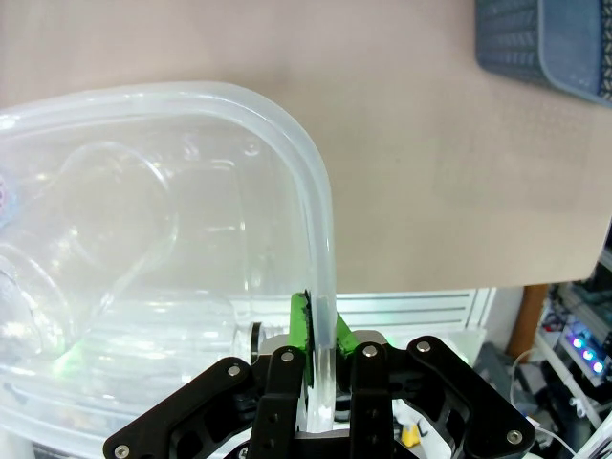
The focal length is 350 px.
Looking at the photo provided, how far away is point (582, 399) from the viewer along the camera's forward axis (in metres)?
1.033

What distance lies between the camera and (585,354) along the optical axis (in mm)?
1428

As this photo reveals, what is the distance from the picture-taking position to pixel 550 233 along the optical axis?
385 mm

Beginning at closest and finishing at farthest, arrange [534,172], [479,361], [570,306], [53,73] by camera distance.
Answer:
[53,73] < [534,172] < [570,306] < [479,361]

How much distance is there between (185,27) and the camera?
276 millimetres

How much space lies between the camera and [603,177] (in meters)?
0.353

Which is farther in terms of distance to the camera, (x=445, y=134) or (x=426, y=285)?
(x=426, y=285)

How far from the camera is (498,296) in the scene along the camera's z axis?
58.44 inches

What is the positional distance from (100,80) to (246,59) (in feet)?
0.511

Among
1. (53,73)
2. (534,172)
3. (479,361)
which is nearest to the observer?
(53,73)

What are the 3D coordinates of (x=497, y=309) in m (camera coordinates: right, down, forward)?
(0.945, 0.361, 1.514)

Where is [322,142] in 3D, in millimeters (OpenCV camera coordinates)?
(16, -91, 331)

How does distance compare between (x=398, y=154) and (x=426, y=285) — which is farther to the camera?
(x=426, y=285)

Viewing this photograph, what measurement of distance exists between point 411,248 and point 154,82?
32.7 cm

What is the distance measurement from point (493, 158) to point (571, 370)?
1903 mm

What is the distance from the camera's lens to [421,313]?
600mm

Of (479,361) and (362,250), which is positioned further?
(479,361)

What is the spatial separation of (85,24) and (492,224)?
20.14 inches

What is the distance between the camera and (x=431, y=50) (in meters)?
0.294

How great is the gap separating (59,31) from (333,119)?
32.0cm

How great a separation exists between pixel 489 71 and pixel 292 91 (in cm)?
20.8

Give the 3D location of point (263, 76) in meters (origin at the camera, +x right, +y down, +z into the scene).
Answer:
(-0.040, -0.150, 0.302)

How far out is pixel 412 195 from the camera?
0.357 metres
